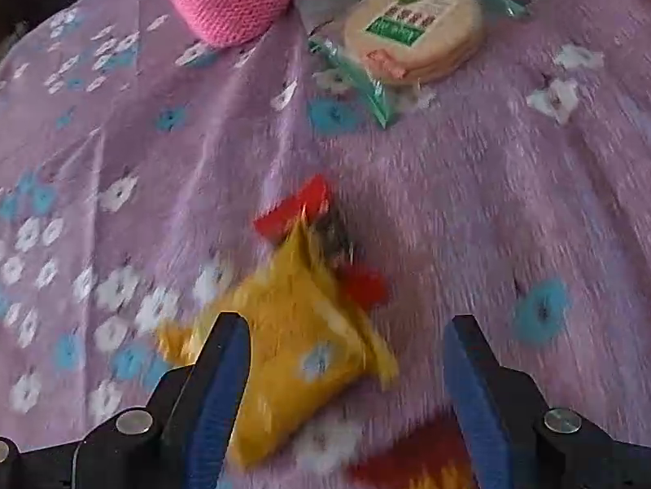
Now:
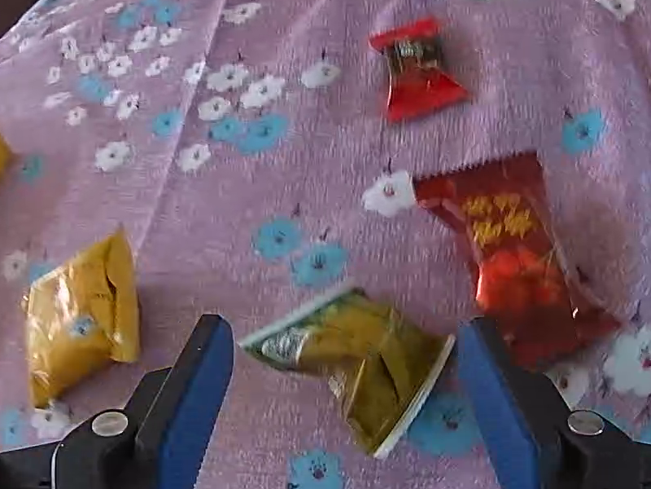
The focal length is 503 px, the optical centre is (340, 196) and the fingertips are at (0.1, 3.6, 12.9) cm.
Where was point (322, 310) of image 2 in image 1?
out of view
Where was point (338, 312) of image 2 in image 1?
out of view
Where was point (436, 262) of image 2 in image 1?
out of view
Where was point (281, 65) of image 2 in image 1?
[170, 270]
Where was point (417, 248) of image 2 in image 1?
out of view
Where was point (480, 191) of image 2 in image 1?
[423, 468]
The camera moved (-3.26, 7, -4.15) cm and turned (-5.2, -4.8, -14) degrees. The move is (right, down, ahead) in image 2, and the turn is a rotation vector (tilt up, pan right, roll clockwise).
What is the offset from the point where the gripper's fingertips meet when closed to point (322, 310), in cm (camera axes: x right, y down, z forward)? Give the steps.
Match in image 1: out of view, so can't triangulate
Estimated depth ≈ 15.8 cm
Right of the camera = (x - centre x) · depth / focal length = (322 - 340) · 15.8 / 503 = -0.6 cm
Down from the camera = (y - centre y) · depth / focal length = (310 - 196) · 15.8 / 503 = 3.6 cm
Offset = (right, down, depth) - fingertips = (-0.6, 3.6, 15.8) - (0.1, 3.6, 12.9) = (-0.7, 0.0, 2.9) cm
Is that point where the fingertips would close? no
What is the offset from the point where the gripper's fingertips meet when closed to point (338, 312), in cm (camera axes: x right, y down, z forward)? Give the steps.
Match in image 1: out of view, so can't triangulate
Estimated depth ≈ 15.4 cm
Right of the camera = (x - centre x) · depth / focal length = (338 - 340) · 15.4 / 503 = -0.1 cm
Down from the camera = (y - centre y) · depth / focal length = (312 - 196) · 15.4 / 503 = 3.6 cm
Offset = (right, down, depth) - fingertips = (-0.1, 3.6, 15.4) - (0.1, 3.6, 12.9) = (-0.2, 0.0, 2.5) cm
Is that point where the fingertips would close? no
